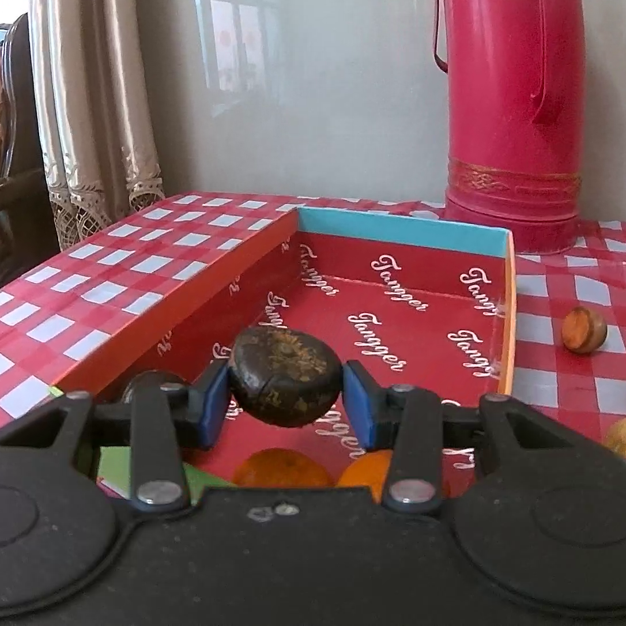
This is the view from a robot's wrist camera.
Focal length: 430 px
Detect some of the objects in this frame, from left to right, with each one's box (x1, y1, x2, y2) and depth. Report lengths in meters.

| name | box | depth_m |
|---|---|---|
| red cardboard box | [125, 208, 515, 479] | 0.292 |
| brown kiwi | [561, 306, 607, 355] | 0.211 |

